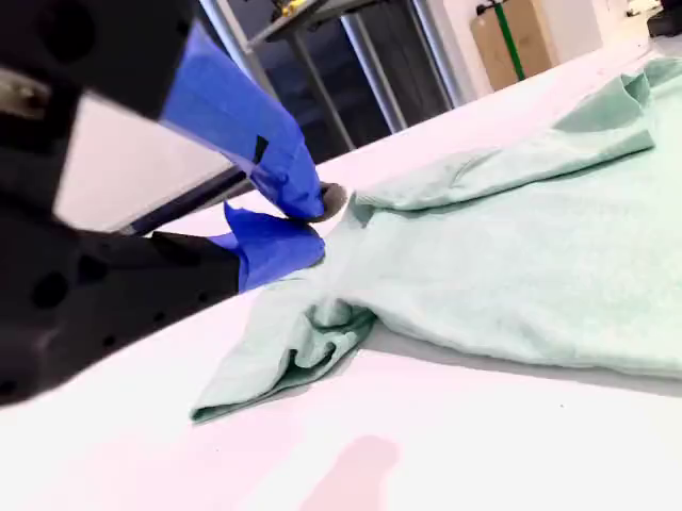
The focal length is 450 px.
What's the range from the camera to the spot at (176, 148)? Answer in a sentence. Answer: The spot at (176, 148) sits 1293 mm from the camera.
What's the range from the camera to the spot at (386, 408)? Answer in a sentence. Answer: The spot at (386, 408) sits 127 mm from the camera.
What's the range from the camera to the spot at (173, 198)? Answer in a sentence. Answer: The spot at (173, 198) sits 1272 mm from the camera.
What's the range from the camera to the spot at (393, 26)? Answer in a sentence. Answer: The spot at (393, 26) sits 2247 mm from the camera.
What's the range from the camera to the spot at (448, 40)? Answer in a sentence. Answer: The spot at (448, 40) sits 2290 mm from the camera.
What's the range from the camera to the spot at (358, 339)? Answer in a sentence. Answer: The spot at (358, 339) sits 165 mm from the camera.
